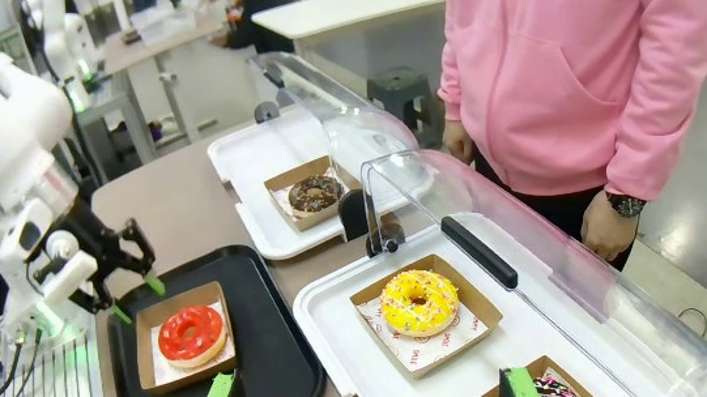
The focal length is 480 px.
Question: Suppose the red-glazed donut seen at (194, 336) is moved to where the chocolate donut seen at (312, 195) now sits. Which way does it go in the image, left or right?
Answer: right

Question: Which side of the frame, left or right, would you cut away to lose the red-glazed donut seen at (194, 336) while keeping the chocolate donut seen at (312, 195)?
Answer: left

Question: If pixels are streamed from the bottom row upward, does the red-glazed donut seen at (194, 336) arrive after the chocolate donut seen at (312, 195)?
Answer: no

